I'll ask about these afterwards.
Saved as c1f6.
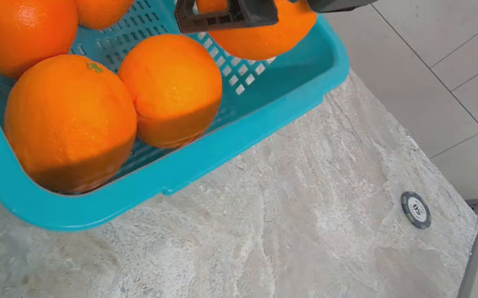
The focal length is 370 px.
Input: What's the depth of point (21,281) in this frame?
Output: 21.0 centimetres
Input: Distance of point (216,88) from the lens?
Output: 25.5 centimetres
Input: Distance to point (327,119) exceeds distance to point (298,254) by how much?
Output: 9.8 centimetres
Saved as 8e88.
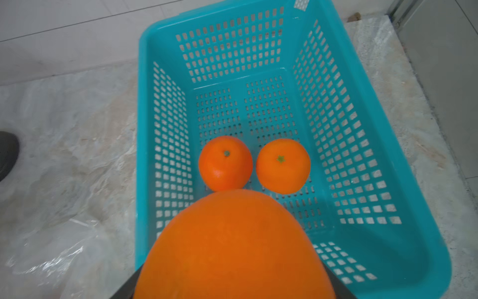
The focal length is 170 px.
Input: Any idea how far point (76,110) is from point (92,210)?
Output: 22.9 centimetres
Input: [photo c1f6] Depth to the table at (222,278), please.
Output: 28.1 centimetres
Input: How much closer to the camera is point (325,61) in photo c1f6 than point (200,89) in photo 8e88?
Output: 4.5 centimetres
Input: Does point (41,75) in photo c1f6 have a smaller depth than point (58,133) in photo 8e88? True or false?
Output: true
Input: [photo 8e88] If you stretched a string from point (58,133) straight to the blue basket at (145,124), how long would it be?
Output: 32.6 centimetres
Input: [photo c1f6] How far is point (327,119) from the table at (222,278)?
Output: 22.0 centimetres
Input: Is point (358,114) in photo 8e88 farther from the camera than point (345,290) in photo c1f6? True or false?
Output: false
